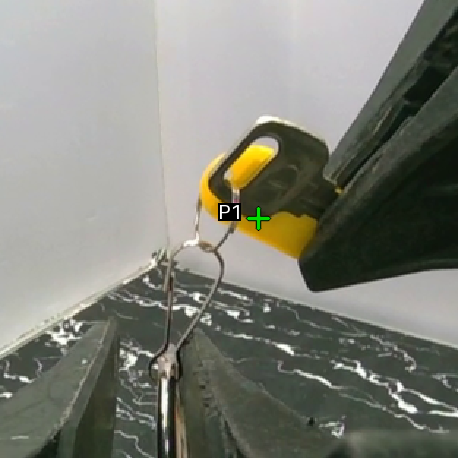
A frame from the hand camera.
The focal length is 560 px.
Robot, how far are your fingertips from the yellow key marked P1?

45 mm

